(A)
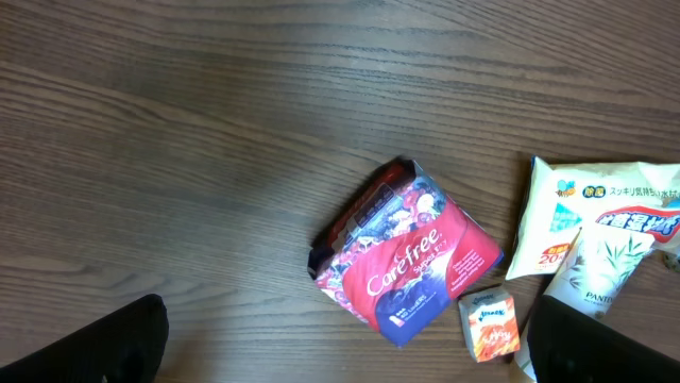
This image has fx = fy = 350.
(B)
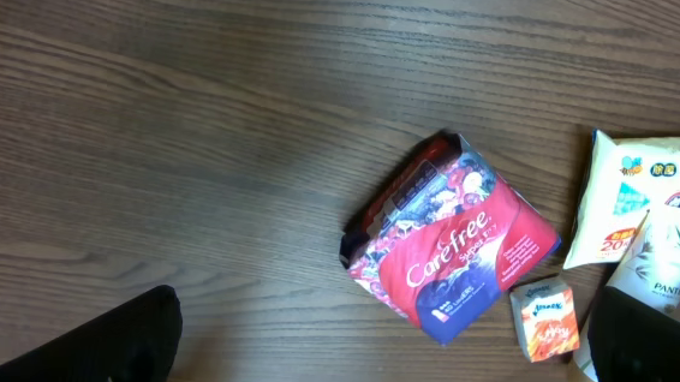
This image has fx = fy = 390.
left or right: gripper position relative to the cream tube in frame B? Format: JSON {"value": "left"}
